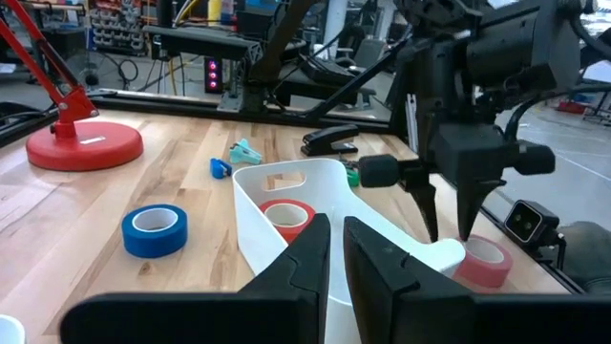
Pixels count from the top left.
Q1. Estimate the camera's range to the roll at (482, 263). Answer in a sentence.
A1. Its depth is about 315 millimetres.

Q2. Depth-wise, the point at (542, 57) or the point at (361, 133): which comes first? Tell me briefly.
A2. The point at (542, 57), I think.

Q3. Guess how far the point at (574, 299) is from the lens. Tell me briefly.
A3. Looks like 35 millimetres.

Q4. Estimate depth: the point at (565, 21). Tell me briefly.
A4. Close to 210 millimetres.

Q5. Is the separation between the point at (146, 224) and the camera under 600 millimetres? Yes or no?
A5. yes

